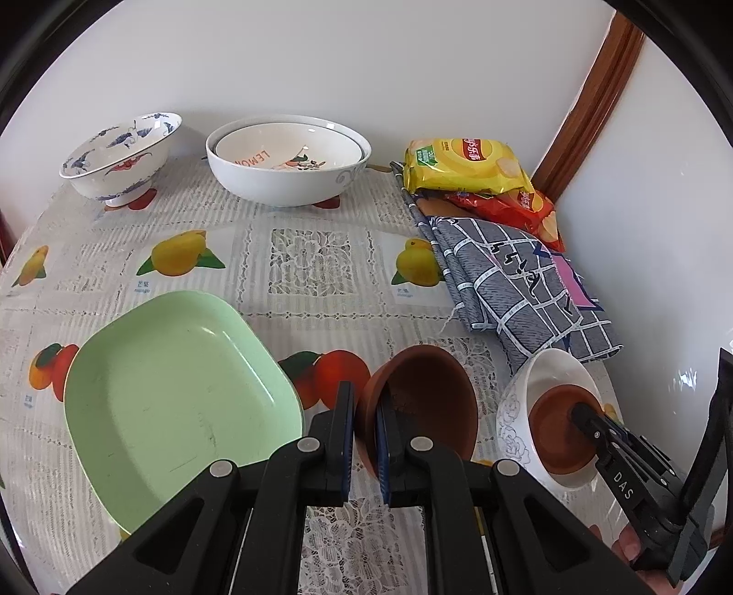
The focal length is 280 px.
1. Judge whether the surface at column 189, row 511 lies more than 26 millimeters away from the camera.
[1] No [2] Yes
[2]
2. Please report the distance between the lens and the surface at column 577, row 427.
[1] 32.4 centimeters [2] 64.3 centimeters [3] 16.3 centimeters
[3]
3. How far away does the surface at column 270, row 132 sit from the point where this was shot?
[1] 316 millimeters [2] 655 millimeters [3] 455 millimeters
[1]
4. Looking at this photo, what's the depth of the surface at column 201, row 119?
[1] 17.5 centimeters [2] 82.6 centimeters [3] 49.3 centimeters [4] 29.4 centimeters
[4]
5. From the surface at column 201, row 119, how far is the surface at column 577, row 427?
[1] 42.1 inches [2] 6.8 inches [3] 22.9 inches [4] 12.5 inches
[3]
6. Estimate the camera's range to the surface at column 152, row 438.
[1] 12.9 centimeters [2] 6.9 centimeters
[1]
